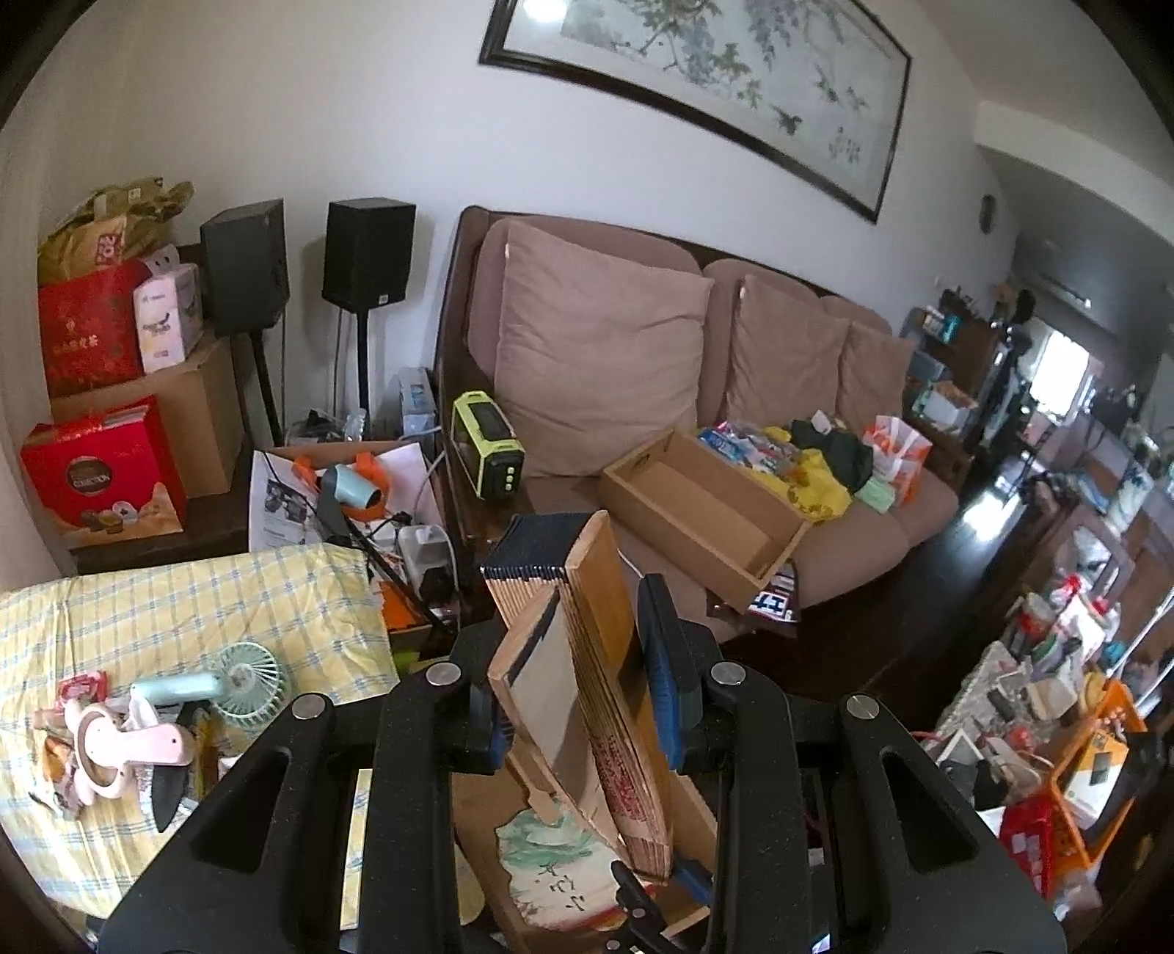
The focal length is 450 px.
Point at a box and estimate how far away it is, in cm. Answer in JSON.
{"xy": [698, 508], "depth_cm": 93.0}
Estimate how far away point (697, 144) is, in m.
1.032
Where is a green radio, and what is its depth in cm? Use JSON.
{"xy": [486, 445], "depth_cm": 57.1}
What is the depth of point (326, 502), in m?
0.700
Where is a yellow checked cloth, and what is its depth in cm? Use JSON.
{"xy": [307, 604], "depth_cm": 38.1}
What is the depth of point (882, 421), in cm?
116.2
